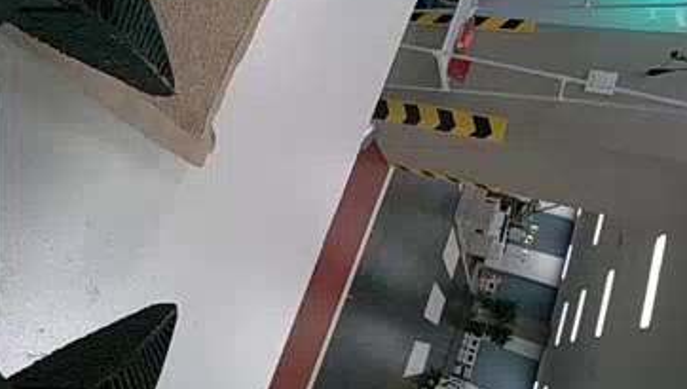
Checking: how far is the towel seen at 207,37 from my camera right now (millimeters)? Just the number. -> 244
Check: the spot at pixel 204,296 nearer than 700 millimeters to camera? Answer yes or no. -> Yes.
Which is farther from the spot the photo was taken from, the spot at pixel 460,114 or the spot at pixel 181,78? -> spot at pixel 460,114
From where the camera is, is the spot at pixel 207,65 the more distant one compared to the spot at pixel 416,179? Answer yes or no. -> No.
Can you tell how far the spot at pixel 484,27 is from the camera (millimeters)? Just the number. -> 2322
Distance of the spot at pixel 92,205 from the lens (millimeters)? Just the number. -> 211
